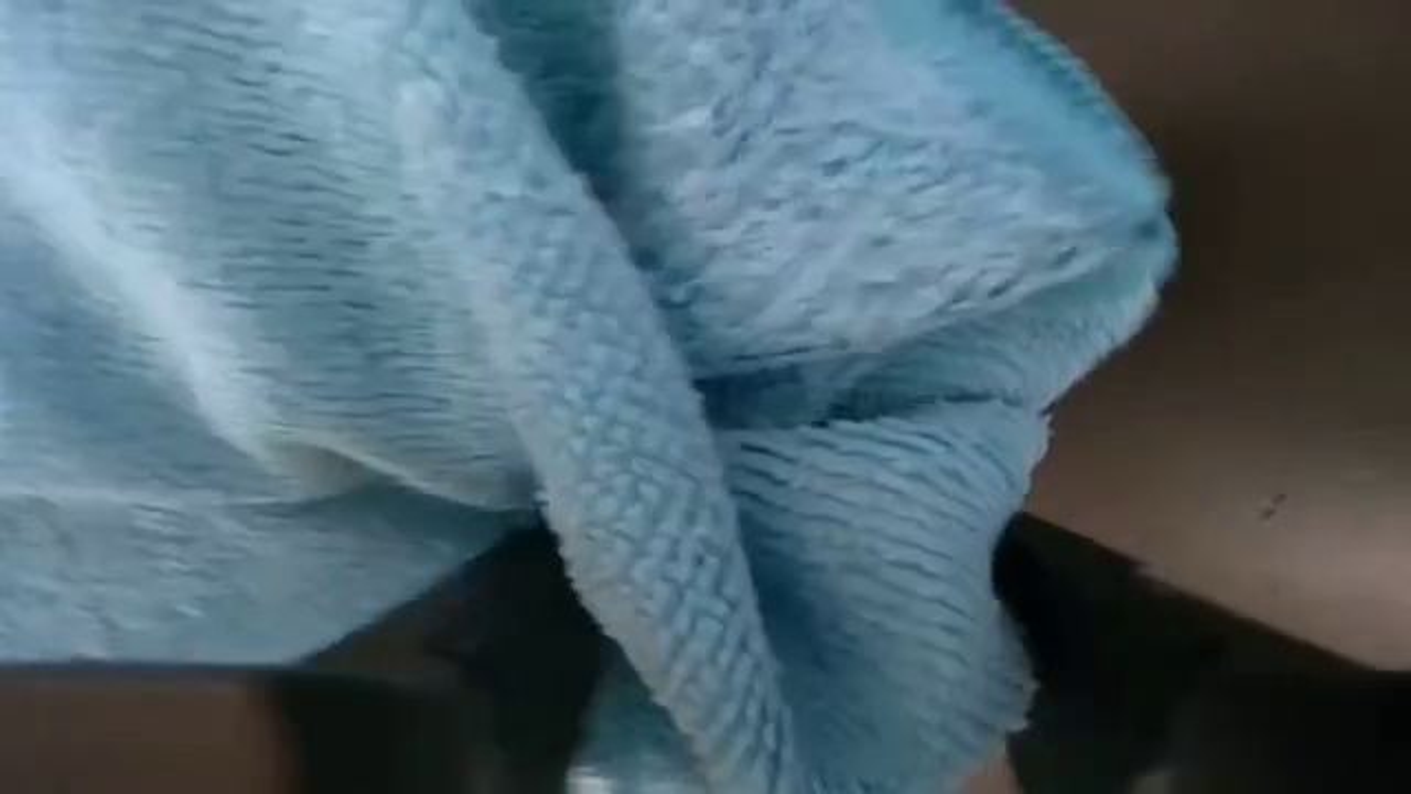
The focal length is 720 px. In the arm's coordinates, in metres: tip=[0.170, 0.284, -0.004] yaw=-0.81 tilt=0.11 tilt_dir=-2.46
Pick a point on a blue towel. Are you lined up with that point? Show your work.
Blue towel: at (664, 272)
Spot straight below the gripper: (777, 528)
Error right in the picture ≈ -0.015 m
Error up in the picture ≈ 0.045 m
Picture right, in the arm's axes = (cos(yaw), sin(yaw)) = (cos(-0.81), sin(-0.81)) = (0.689, -0.724)
Picture up, in the arm's axes = (-sin(yaw), cos(yaw)) = (0.724, 0.689)
Move = error right × picture right + error up × picture up = -0.015 × (0.689, -0.724) + 0.045 × (0.724, 0.689) = (0.022, 0.042) m
New position = tip + move = (0.170, 0.284) + (0.022, 0.042) = (0.192, 0.326) m
Length of the move = √(0.022² + 0.042²) = 0.047 m
Lined up (within 0.02 m)? 0.047 ≥ 0.02, so no
